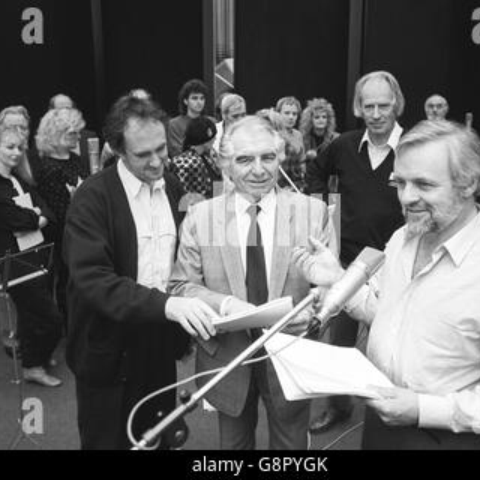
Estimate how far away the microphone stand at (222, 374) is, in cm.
104.5
